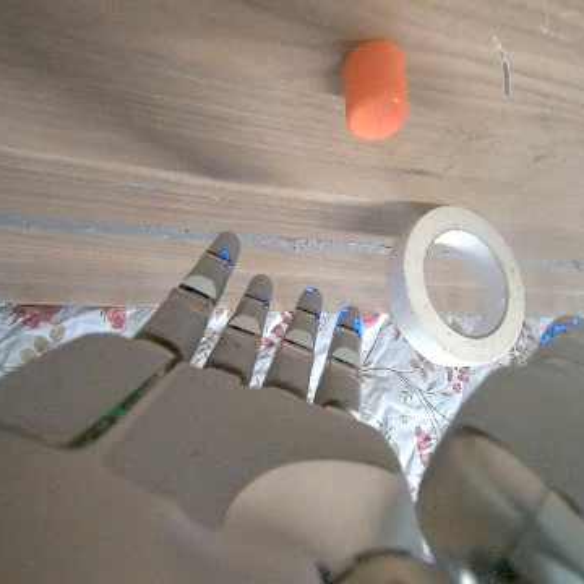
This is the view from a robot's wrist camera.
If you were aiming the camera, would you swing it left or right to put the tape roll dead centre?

Right

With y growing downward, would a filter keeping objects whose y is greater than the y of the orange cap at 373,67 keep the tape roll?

Yes

